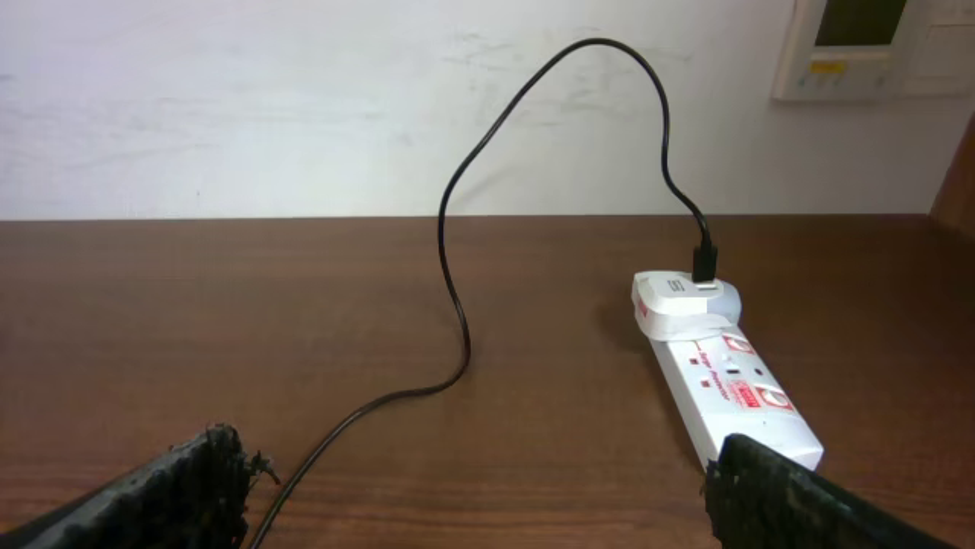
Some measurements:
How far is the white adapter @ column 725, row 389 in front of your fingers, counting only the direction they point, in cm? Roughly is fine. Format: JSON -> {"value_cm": 18}
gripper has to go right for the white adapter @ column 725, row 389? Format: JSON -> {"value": true}
